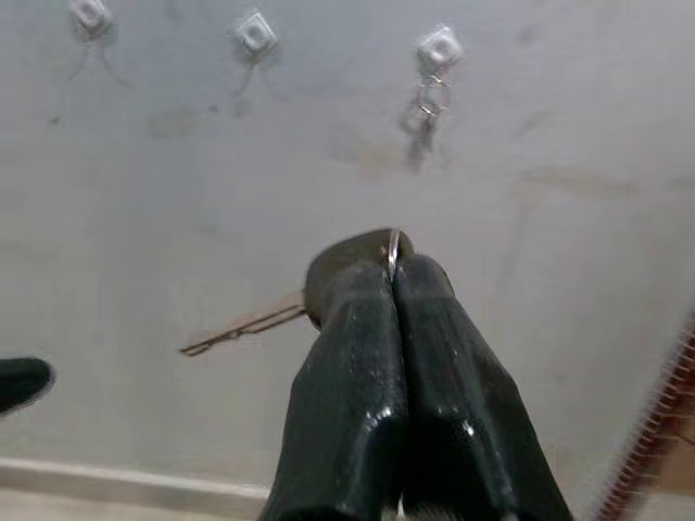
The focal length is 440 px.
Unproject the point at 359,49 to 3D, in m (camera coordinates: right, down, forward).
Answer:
(0.018, -0.262, 0.558)

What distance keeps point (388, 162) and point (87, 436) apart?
0.77m

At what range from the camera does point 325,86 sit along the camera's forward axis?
57.8 centimetres

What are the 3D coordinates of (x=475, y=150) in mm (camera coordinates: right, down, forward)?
(177, -142, 595)

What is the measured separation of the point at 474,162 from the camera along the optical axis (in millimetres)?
602

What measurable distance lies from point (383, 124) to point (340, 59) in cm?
10.0

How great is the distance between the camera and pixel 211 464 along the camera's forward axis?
2.795ft

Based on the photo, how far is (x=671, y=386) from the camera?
730 millimetres

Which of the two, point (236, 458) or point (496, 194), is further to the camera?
point (236, 458)

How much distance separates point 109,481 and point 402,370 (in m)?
1.04

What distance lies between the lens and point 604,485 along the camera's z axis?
0.83 meters

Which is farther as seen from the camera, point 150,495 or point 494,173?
point 150,495

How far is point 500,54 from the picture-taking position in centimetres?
54.7

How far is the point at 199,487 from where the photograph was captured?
87.2 centimetres

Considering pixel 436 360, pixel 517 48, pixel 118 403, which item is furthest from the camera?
pixel 118 403

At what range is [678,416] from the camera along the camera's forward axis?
760 mm

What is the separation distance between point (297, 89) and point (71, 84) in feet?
1.03
